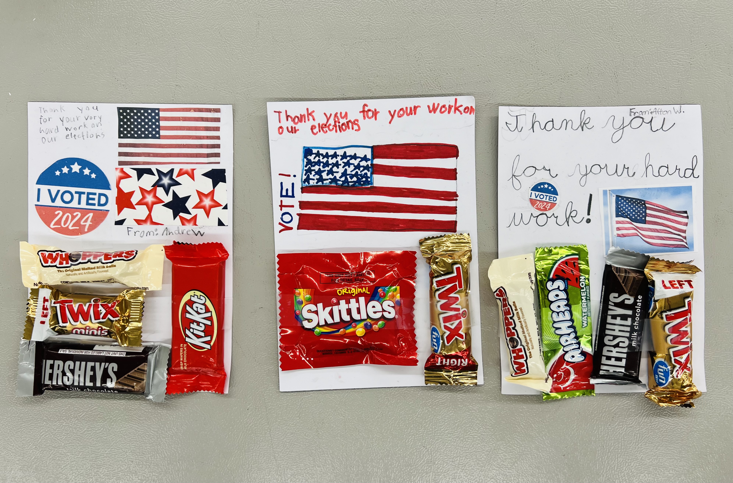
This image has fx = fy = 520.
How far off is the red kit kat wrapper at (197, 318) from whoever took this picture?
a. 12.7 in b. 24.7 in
a.
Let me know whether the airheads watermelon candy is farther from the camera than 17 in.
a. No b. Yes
a.
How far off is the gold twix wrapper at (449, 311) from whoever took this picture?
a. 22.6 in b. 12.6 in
b.
